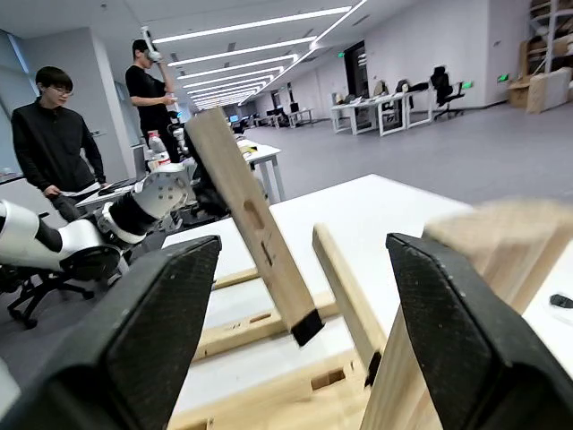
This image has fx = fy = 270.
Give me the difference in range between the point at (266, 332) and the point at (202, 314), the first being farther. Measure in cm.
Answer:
28.0 centimetres
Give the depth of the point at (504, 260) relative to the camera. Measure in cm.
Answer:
8.0 centimetres
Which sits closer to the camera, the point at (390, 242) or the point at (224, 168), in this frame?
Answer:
the point at (390, 242)
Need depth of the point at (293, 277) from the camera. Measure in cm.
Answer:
27.0 centimetres
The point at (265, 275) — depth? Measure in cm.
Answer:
26.3 centimetres
